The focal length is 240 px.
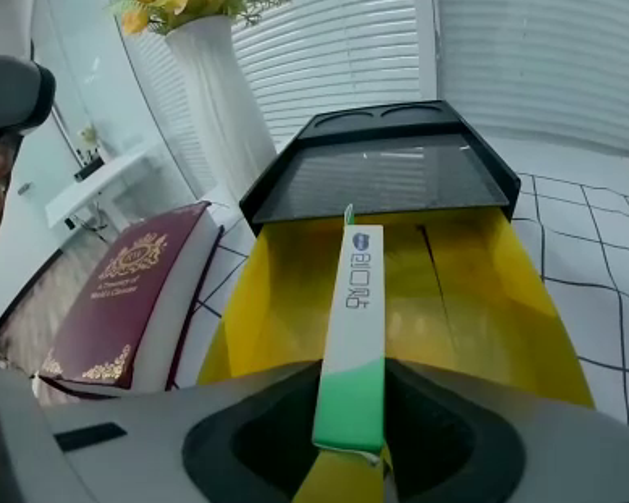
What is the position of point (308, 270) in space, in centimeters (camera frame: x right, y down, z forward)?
(-0.6, 1.7, 21.9)

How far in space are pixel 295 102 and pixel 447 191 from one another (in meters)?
0.54

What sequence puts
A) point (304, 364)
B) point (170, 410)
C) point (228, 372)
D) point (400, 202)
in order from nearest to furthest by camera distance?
1. point (170, 410)
2. point (304, 364)
3. point (228, 372)
4. point (400, 202)

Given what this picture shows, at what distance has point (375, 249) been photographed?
13.4 centimetres

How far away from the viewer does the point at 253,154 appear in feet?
0.92

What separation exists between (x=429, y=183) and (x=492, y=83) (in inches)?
13.68

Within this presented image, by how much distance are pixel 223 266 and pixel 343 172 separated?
16.2 centimetres

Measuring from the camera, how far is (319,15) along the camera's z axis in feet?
1.24

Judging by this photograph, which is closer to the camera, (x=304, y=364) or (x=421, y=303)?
(x=304, y=364)

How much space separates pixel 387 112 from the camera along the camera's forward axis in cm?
29.5

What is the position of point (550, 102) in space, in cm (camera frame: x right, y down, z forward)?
(39.7, -26.0, 25.9)

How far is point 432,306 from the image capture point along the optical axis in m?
0.16

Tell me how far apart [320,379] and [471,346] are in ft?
0.34

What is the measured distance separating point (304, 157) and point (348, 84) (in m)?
0.33

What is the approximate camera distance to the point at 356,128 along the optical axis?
0.27 metres

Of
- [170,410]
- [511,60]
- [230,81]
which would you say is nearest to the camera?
[170,410]

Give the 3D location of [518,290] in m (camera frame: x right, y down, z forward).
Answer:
(0.132, 0.027, 0.126)

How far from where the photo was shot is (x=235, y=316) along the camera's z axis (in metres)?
0.16

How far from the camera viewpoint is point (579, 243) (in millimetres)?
149

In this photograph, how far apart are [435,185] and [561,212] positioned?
171mm

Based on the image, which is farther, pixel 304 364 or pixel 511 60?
pixel 511 60

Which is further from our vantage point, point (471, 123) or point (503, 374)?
point (471, 123)

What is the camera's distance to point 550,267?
0.484 feet
